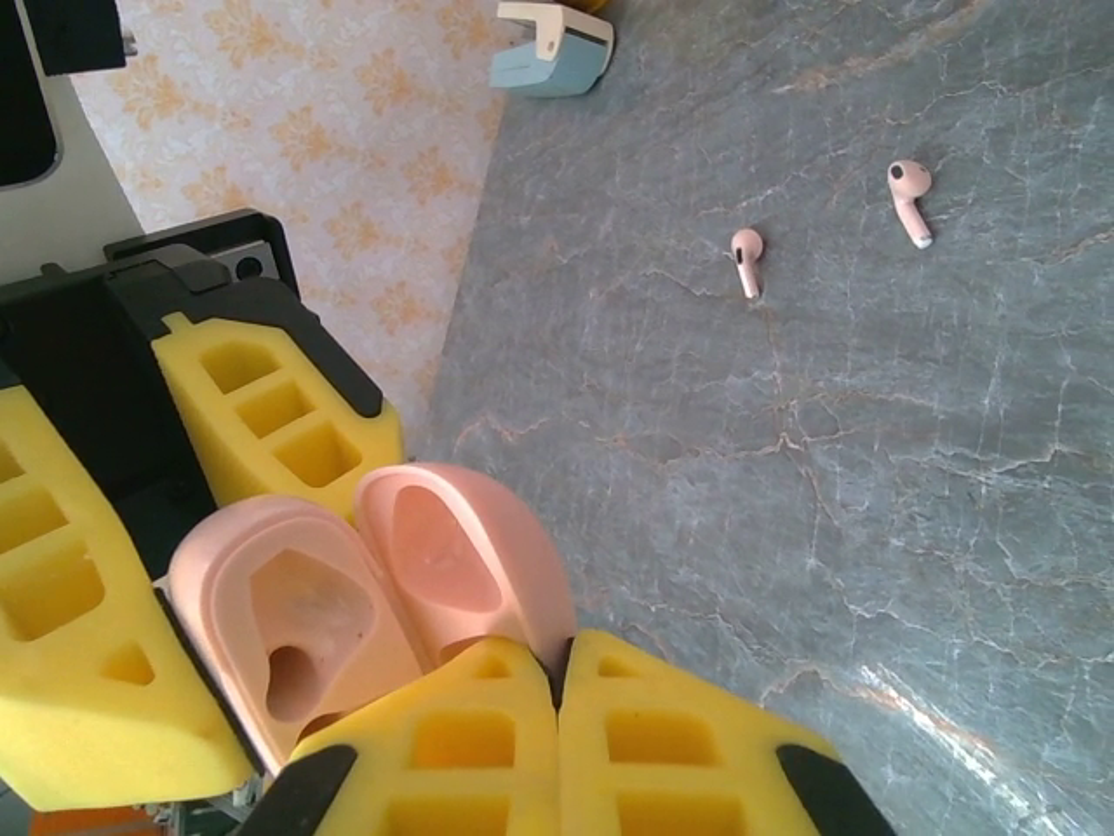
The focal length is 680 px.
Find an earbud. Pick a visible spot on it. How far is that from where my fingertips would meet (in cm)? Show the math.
Where the fingertips would meet: pixel (566, 668), depth ≈ 9.3 cm
Earbud: pixel (911, 182), depth ≈ 24.4 cm
Forward = object depth − fingertip depth = 24.4 − 9.3 = 15.1 cm
Right of the fingertips ≈ 12.5 cm
Down from the fingertips ≈ -11.8 cm
Straight-line distance = √(forward² + right² + down²) = √(15.1² + 12.5² + (-11.8)²) = 22.9 cm
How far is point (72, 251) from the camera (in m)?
0.129
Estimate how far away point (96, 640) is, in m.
0.080
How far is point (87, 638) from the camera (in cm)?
8.0
